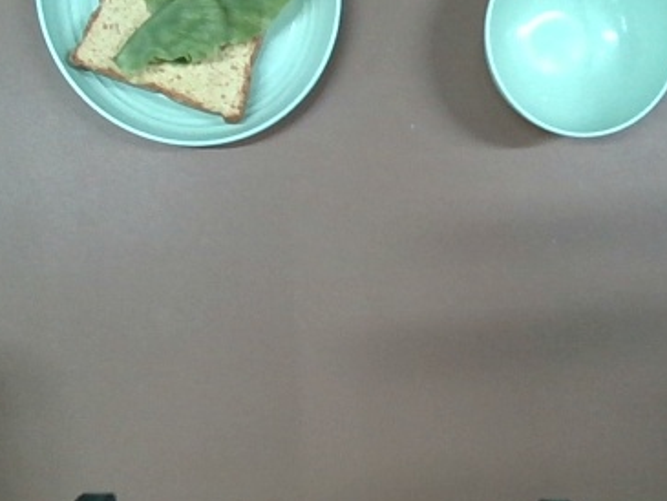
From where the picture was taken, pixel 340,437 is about 0.53 m away.
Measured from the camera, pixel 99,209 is 0.51 m away.
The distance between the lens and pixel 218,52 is 0.48 m.
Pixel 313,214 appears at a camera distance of 0.52 m.
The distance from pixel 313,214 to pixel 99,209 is 0.15 m.
